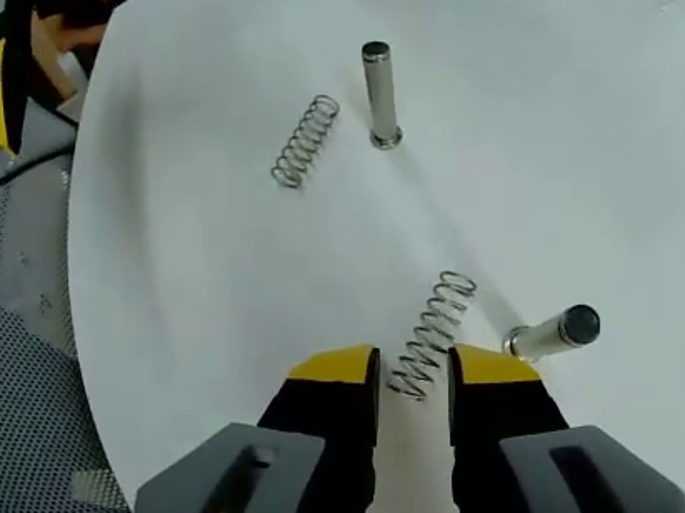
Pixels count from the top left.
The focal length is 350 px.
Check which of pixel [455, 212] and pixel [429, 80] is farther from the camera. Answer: pixel [429, 80]
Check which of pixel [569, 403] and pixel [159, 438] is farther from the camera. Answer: pixel [159, 438]
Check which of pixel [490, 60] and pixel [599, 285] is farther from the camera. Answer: pixel [490, 60]
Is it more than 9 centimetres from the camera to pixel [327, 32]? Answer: yes
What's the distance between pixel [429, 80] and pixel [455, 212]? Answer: around 8.9 centimetres
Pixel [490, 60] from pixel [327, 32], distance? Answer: around 11.9 centimetres
